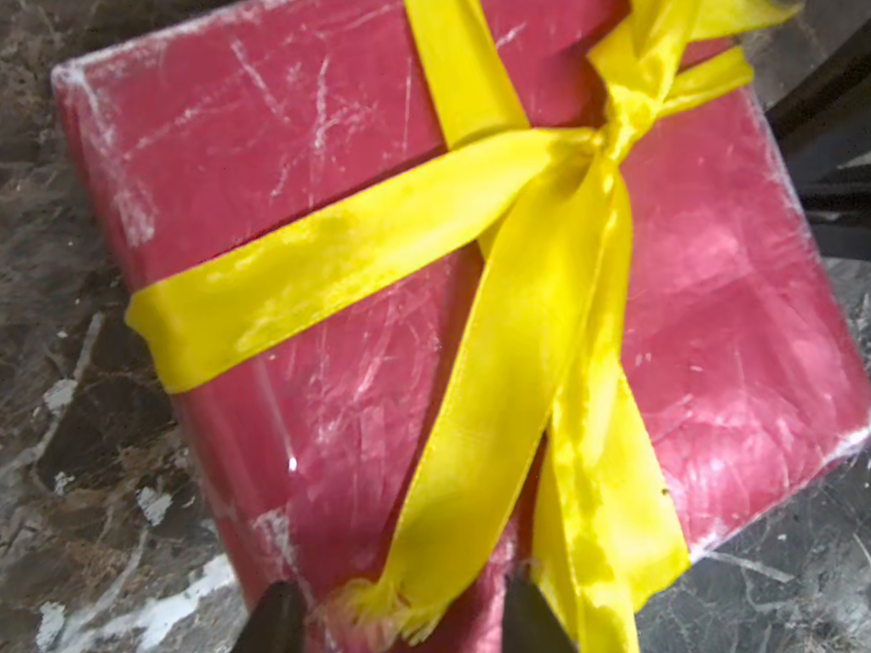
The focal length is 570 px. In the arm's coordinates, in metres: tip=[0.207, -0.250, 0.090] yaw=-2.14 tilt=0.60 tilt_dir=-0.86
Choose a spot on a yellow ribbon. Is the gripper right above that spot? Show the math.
Yellow ribbon: pixel (523, 191)
Spot straight below the gripper: (395, 603)
Error right in the picture ≈ 0.025 m
Error up in the picture ≈ 0.069 m
Picture right, in the arm's axes = (cos(yaw), sin(yaw)) = (cos(-2.14), sin(-2.14)) = (-0.539, -0.842)
Picture up, in the arm's axes = (-sin(yaw), cos(yaw)) = (0.842, -0.539)
Move = error right * picture right + error up * picture up = 0.025 * (-0.539, -0.842) + 0.069 * (0.842, -0.539) = (0.045, -0.058) m
Goal = tip + move = (0.207, -0.250) + (0.045, -0.058) = (0.252, -0.308) m
Length of the move = sqrt(0.045^2 + (-0.058)^2) = 0.073 m
Lined up (within 0.02 m)? 0.073 >= 0.02, so no
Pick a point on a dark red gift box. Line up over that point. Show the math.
Dark red gift box: pixel (240, 116)
Spot straight below the gripper: (395, 603)
Error right in the picture ≈ -0.027 m
Error up in the picture ≈ 0.080 m
Picture right, in the arm's axes = (cos(yaw), sin(yaw)) = (cos(-2.14), sin(-2.14)) = (-0.539, -0.842)
Picture up, in the arm's axes = (-sin(yaw), cos(yaw)) = (0.842, -0.539)
Move = error right * picture right + error up * picture up = -0.027 * (-0.539, -0.842) + 0.080 * (0.842, -0.539) = (0.082, -0.020) m
Goal = tip + move = (0.207, -0.250) + (0.082, -0.020) = (0.289, -0.270) m
Length of the move = sqrt(0.082^2 + (-0.020)^2) = 0.084 m
Lined up already (within 0.02 m)? 0.084 >= 0.02, so no
